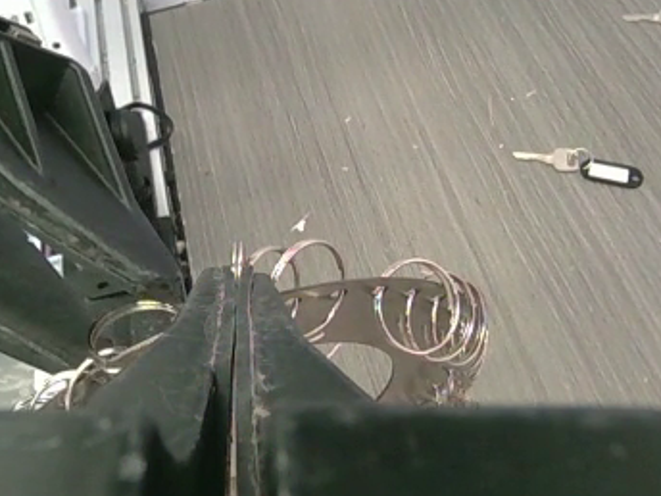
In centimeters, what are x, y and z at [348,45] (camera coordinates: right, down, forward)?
(1.8, -20.4, 75.3)

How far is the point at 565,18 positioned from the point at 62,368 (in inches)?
27.35

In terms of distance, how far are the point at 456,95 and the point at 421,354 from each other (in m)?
0.55

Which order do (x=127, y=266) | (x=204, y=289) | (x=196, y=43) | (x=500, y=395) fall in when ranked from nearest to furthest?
(x=204, y=289), (x=127, y=266), (x=500, y=395), (x=196, y=43)

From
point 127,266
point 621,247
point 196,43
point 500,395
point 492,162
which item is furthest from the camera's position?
point 196,43

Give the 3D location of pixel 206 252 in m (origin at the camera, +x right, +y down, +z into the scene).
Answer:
(-0.106, 0.004, 0.639)

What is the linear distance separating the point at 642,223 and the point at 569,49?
0.20 metres

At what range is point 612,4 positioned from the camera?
29.46 inches

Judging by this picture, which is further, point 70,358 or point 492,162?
point 492,162

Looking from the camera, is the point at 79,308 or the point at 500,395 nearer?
the point at 79,308

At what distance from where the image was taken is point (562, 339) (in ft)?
1.89

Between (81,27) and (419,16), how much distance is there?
0.36m

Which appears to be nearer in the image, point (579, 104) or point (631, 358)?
point (631, 358)

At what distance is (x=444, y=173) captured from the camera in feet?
2.17

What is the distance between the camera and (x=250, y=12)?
0.79 metres

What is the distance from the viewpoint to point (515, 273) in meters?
0.61

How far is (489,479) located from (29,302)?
0.501ft

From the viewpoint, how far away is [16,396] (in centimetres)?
58.0

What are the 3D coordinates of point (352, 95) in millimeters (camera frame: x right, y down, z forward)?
(20, -146, 718)

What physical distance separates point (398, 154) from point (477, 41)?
15.8 cm

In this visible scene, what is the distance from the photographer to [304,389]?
8.8 centimetres

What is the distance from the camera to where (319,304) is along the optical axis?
0.585 feet

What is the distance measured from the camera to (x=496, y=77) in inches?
28.10
